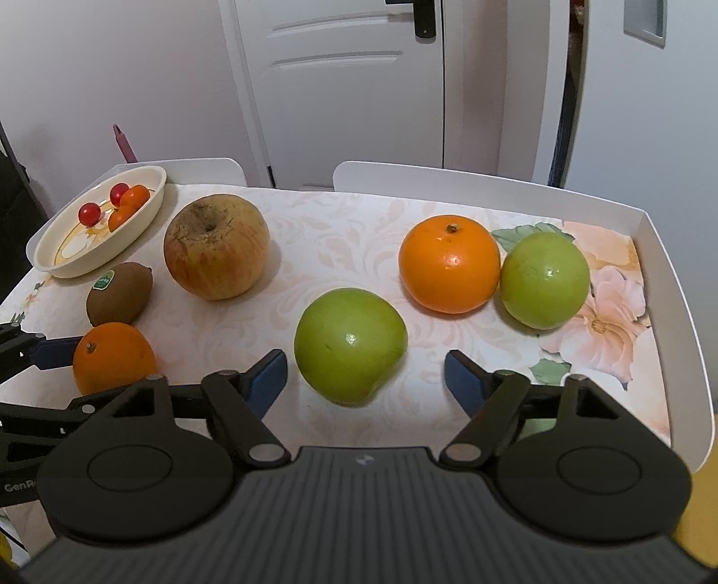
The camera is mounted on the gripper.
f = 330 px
**Of pixel (x=428, y=505) and pixel (x=163, y=30), which is a longer way from the camera?**
Pixel (x=163, y=30)

**How much is the distance from pixel (x=323, y=84) to pixel (x=328, y=424) in millimetres? No need to be exact. Write numbers in words.**
One thousand one hundred eighty-six millimetres

**Camera-wise, pixel (x=167, y=94) or pixel (x=328, y=424), which is closer?**
Pixel (x=328, y=424)

**is the camera less than 2000 millimetres away from pixel (x=191, y=86)
(yes/no)**
Yes

**From this vantage point, how far off is pixel (x=323, y=84) in millimetres? No need to be exact. Write numbers in words.**
One thousand fifty-one millimetres

**I'd like to know the distance between pixel (x=428, y=505) and pixel (x=191, y=86). I need it in millimetres. No need to be exact. Write numbers in words.**
One thousand three hundred two millimetres

**How far off is pixel (x=581, y=242) from whoever took this picture in millimetres? No need to be exact. Write numbers in words.**
Two hundred nineteen millimetres

